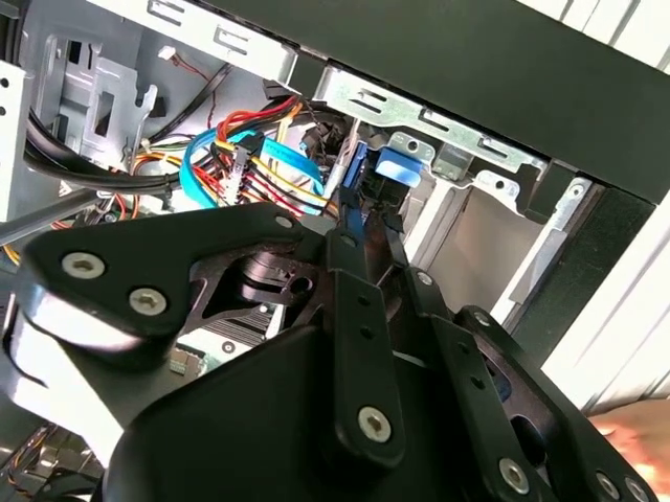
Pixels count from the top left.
I want to know how far the spot at <593, 237> is from the camera. Report lengths in millimeters. No need to be exact.
The camera is 147 mm from the spot at <593, 237>.
distance from the spot at <144, 28> to the spot at <40, 61> in millimeters? No need to be exact.
Somewhere around 105 mm.
How far are the spot at <128, 373> and the spot at <208, 260> from each other in millimeters? No need to be exact.
Roughly 29 mm.
Range to the spot at <271, 253> in millimeters? No need to be exact.
Maybe 106 mm.
